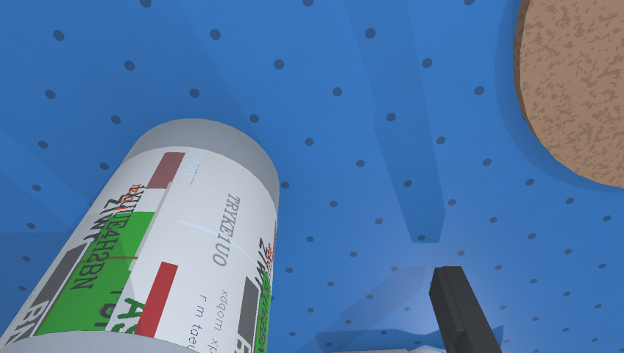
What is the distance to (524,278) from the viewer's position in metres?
0.15

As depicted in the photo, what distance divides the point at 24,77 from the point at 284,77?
0.07m

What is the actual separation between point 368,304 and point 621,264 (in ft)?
0.29

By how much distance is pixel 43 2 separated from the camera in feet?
0.30

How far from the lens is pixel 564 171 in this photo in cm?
12.0

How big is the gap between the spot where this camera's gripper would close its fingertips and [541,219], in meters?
0.08

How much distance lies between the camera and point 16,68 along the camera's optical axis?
0.10 m

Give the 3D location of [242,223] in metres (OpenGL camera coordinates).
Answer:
(-0.015, -0.010, -0.085)

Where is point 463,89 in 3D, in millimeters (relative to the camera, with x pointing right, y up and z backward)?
(39, 23, -105)

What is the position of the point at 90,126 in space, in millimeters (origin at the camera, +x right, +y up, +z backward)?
(-60, 13, -110)

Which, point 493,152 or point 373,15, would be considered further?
point 493,152

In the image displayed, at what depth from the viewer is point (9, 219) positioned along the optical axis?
12.7 cm

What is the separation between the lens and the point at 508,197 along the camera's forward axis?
125 millimetres

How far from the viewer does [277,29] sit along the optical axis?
96 millimetres

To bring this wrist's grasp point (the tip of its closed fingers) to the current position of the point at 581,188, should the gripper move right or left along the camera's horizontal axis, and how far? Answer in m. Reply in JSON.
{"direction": "right", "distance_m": 0.083}

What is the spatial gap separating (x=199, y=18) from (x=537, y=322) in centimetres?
16.4

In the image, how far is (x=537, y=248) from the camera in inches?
5.44

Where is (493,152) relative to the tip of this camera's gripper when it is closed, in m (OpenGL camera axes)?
(0.052, 0.041, 0.017)

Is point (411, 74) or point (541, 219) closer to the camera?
point (411, 74)

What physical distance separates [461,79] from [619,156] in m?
0.05

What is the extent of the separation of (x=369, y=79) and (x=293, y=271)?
7.3 cm

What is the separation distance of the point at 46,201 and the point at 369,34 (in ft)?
0.35

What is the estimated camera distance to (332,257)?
139 mm
